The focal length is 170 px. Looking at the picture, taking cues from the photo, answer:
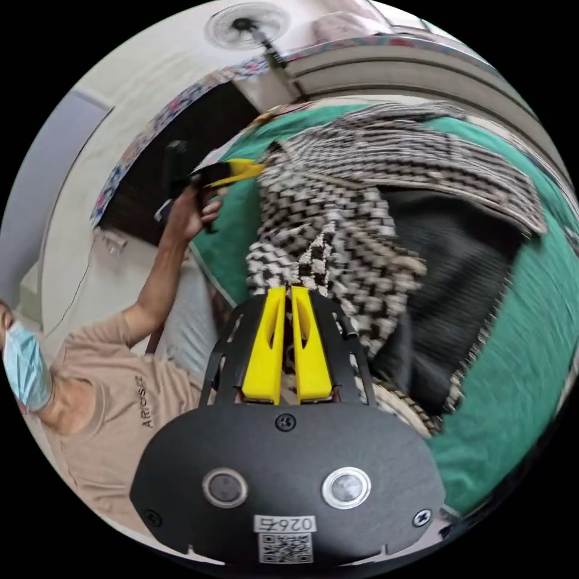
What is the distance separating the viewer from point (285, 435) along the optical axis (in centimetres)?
4.2

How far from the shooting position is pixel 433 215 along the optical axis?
0.155m

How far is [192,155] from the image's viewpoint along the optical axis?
2.531 feet
